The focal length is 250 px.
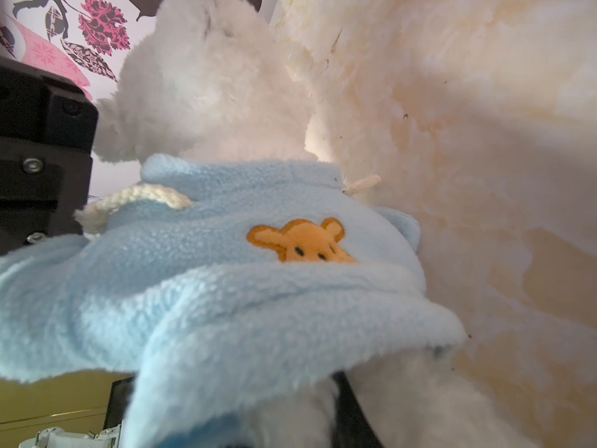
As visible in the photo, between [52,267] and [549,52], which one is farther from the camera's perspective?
[549,52]

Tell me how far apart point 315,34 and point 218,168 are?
0.950 ft

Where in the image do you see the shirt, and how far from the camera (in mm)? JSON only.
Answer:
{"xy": [219, 294], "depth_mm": 62}

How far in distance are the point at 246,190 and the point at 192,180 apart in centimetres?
2.1

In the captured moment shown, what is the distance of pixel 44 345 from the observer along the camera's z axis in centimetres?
7.4

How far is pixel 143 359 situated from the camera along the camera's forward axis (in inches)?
2.46

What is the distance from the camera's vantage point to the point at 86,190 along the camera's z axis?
0.126 m

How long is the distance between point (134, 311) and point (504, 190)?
153 mm

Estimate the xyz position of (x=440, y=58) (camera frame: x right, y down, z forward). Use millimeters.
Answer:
(89, -98, 154)

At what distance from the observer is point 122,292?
0.240 feet

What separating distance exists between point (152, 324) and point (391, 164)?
0.533 ft

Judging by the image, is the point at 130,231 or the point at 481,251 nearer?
the point at 130,231

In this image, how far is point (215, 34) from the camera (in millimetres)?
126

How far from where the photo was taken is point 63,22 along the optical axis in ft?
1.410

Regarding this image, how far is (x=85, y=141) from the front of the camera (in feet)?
0.433

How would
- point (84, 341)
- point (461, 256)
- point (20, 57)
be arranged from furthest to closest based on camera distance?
point (20, 57), point (461, 256), point (84, 341)

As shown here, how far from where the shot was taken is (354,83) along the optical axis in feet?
0.728

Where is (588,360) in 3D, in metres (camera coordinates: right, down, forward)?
(0.101, 0.044, 0.091)
